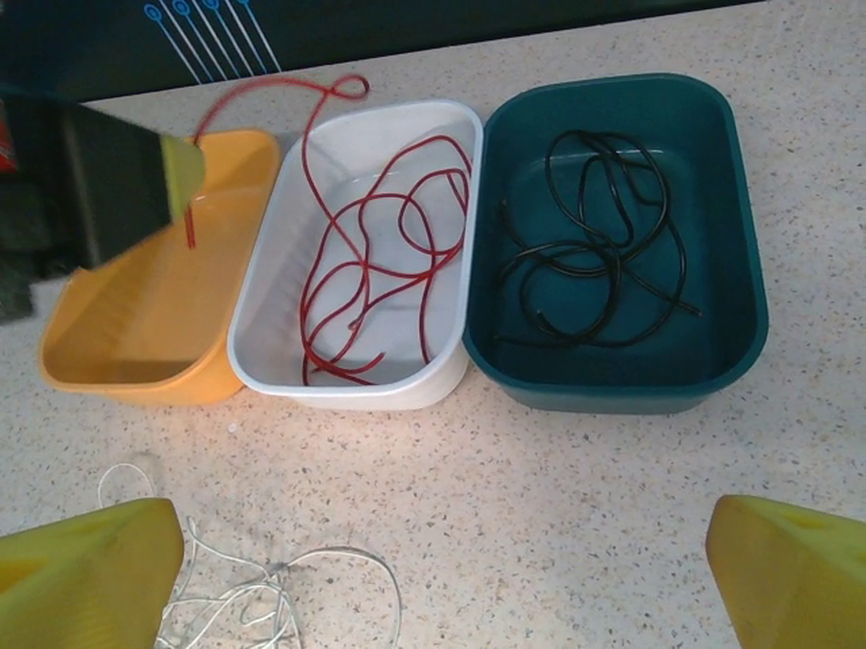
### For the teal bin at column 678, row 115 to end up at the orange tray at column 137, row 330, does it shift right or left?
Left.

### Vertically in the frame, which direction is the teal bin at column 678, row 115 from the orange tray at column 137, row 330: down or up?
Up.

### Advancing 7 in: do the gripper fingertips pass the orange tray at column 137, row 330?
No.

